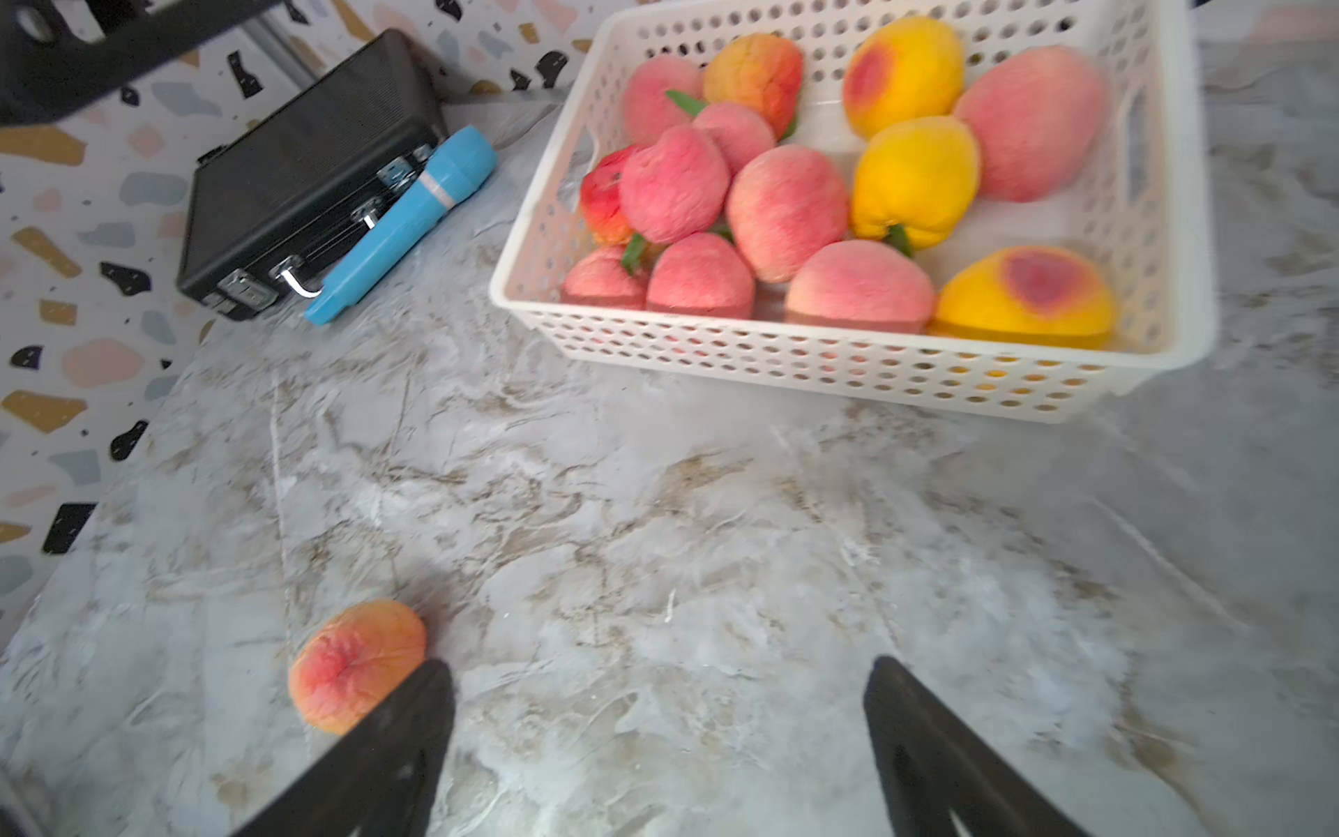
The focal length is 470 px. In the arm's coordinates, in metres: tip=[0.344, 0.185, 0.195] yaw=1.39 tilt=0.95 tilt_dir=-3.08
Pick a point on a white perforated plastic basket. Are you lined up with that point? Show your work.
White perforated plastic basket: pixel (1132, 213)
Going straight down, the gripper lands at: (768, 670)
Offset right in the picture ~ 0.190 m
Offset up in the picture ~ 0.179 m
Picture right, in the arm's axes = (cos(yaw), sin(yaw)) = (cos(1.39), sin(1.39)) = (0.180, 0.984)
Picture up, in the arm's axes = (-sin(yaw), cos(yaw)) = (-0.984, 0.180)
Move = offset right * picture right + offset up * picture up = 0.190 * (0.180, 0.984) + 0.179 * (-0.984, 0.180) = (-0.142, 0.219) m
Target = tip + move = (0.344, 0.185) + (-0.142, 0.219) = (0.202, 0.404) m
Distance to move = sqrt((-0.142)**2 + 0.219**2) = 0.261 m
Lined up (within 0.02 m)? 0.261 >= 0.02, so no
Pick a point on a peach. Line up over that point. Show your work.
Peach: pixel (1034, 109)
Going straight down, the gripper lands at: (768, 670)
Offset right in the picture ~ 0.166 m
Offset up in the picture ~ 0.243 m
Picture right, in the arm's axes = (cos(yaw), sin(yaw)) = (cos(1.39), sin(1.39)) = (0.180, 0.984)
Picture up, in the arm's axes = (-sin(yaw), cos(yaw)) = (-0.984, 0.180)
Move = offset right * picture right + offset up * picture up = 0.166 * (0.180, 0.984) + 0.243 * (-0.984, 0.180) = (-0.209, 0.207) m
Target = tip + move = (0.344, 0.185) + (-0.209, 0.207) = (0.135, 0.392) m
Distance to move = sqrt((-0.209)**2 + 0.207**2) = 0.294 m
Already lined up (within 0.02 m)? 0.294 >= 0.02, so no
